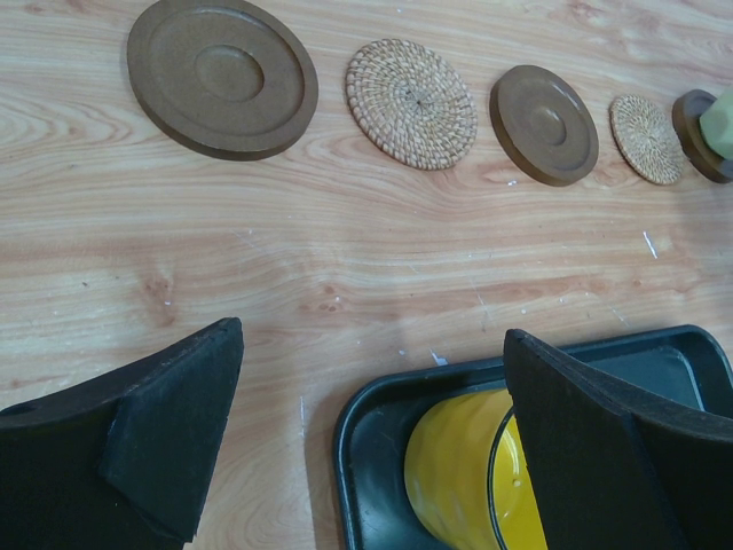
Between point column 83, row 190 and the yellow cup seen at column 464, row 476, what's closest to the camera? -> The yellow cup seen at column 464, row 476, by the look of it.
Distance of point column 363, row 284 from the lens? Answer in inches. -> It's about 10.8 inches away.
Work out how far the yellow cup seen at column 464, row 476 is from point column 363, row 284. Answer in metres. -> ~0.124 metres
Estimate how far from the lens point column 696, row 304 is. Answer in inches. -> Its depth is about 15.9 inches.
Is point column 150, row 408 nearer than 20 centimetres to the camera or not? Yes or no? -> yes
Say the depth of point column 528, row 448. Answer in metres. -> Roughly 0.124 metres.
